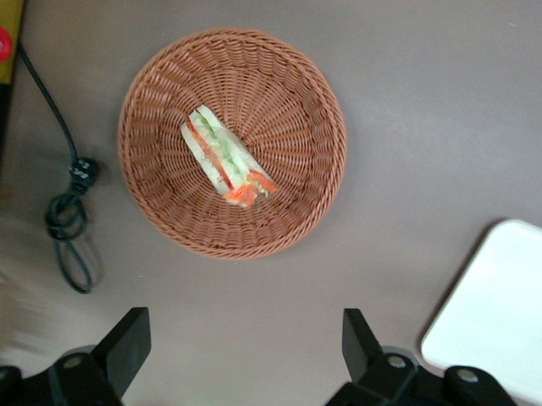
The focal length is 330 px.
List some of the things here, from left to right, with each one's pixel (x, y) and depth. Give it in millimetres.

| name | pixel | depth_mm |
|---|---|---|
| sandwich | [229, 166] | 367 |
| brown wicker basket | [264, 90] | 434 |
| white tray | [490, 321] | 521 |

